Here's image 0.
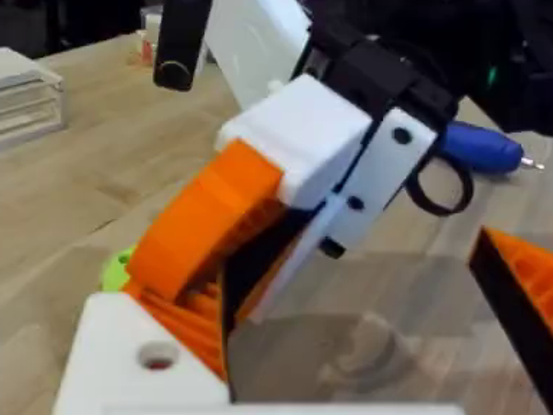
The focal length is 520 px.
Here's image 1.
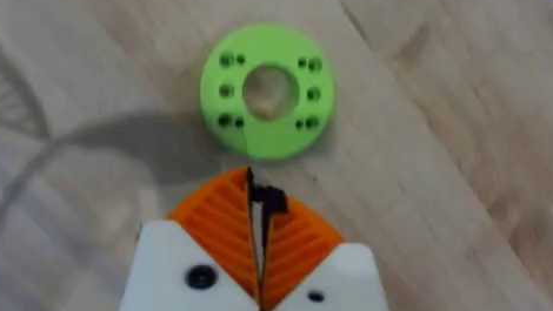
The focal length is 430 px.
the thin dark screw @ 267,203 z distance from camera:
7.1 in.
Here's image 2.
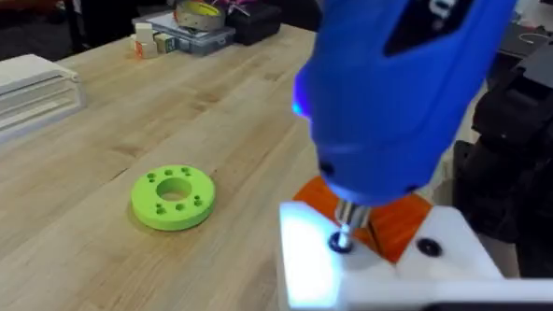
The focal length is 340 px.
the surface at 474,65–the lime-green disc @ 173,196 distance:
13.8 in.
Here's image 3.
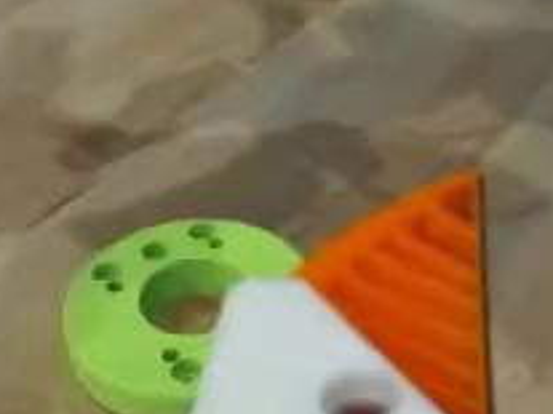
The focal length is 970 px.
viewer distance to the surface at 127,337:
13.9 in.
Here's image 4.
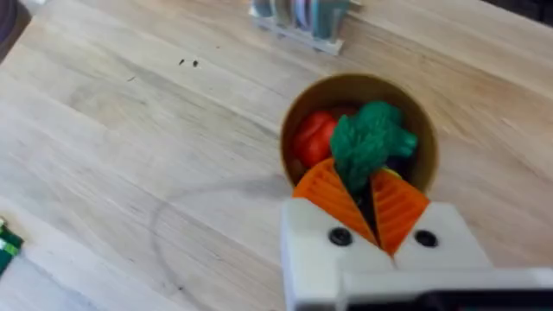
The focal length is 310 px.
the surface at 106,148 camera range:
15.7 in.
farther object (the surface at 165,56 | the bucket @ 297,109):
The surface at 165,56.
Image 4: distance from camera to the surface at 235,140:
15.3 in.
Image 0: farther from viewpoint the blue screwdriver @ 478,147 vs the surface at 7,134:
The blue screwdriver @ 478,147.
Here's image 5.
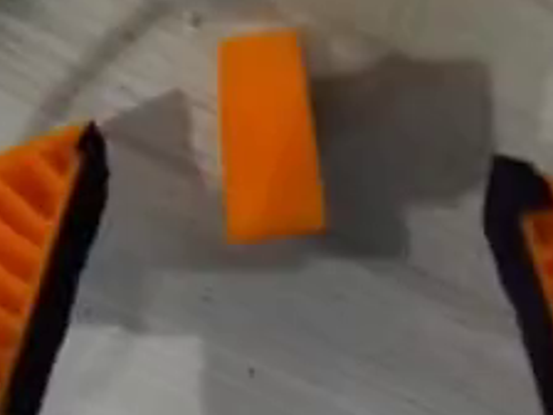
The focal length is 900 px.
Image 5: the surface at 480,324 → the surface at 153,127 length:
4.4 in.
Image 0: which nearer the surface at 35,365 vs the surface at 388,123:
The surface at 388,123.
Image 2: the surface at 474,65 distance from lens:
3.1 in.
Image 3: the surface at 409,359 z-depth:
6.4 in.
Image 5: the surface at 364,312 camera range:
10.7 in.
